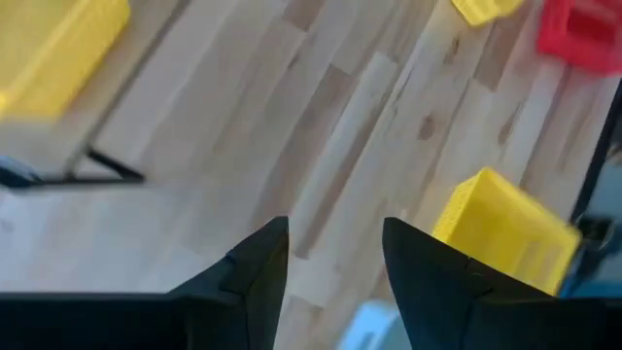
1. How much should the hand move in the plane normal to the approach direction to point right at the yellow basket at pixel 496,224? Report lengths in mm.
Go 236 millimeters to the right and 147 millimeters down.
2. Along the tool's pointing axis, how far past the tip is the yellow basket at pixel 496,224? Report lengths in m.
Something like 0.280 meters.
